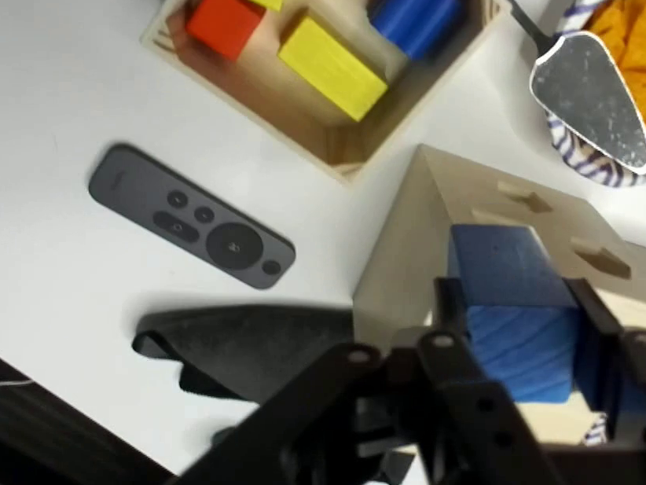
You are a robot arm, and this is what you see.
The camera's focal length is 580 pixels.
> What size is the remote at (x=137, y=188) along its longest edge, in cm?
Around 13.9 cm.
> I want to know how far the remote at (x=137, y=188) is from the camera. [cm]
Around 37.8 cm.
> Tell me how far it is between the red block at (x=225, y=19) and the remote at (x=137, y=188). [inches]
Around 5.4 in.
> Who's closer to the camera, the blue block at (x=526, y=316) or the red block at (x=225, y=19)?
The blue block.
